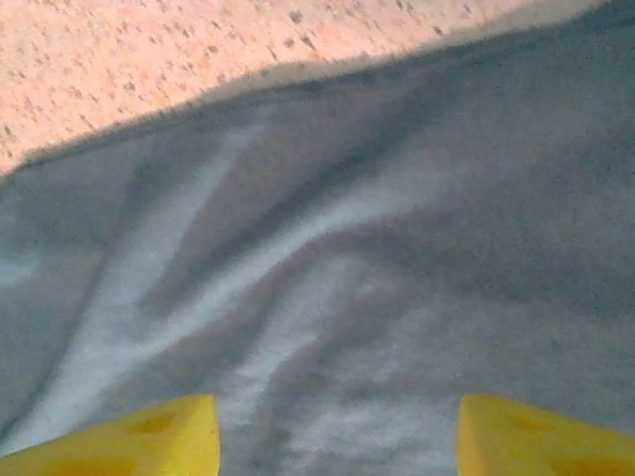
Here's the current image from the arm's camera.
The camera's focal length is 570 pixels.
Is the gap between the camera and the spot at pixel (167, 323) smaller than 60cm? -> yes
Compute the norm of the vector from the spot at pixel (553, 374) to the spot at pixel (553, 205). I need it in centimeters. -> around 5.2cm
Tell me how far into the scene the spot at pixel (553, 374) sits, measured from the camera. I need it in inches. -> around 6.8in
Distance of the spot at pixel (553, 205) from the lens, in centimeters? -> around 16.5cm
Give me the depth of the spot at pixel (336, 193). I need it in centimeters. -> around 19.8cm
